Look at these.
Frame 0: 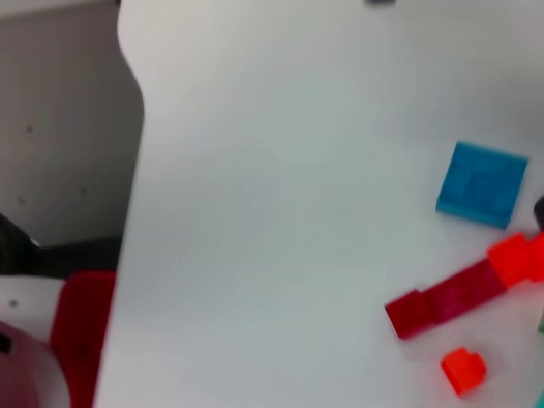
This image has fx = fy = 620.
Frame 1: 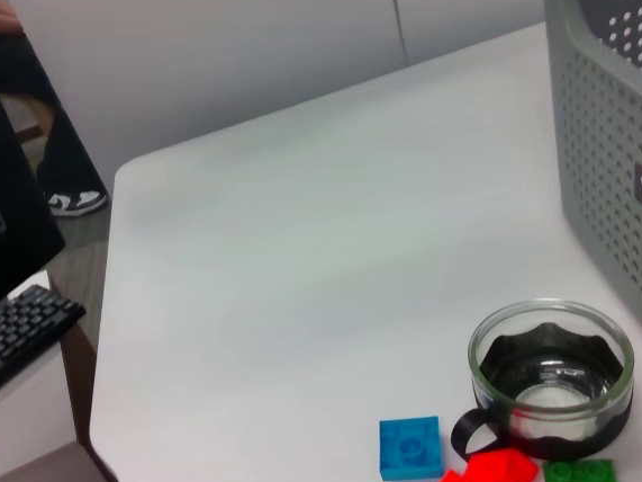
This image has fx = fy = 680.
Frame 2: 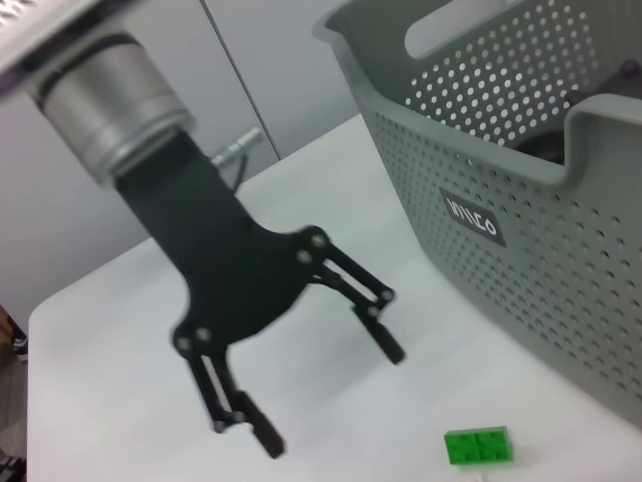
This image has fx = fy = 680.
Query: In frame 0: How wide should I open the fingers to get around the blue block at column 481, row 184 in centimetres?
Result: 3.1
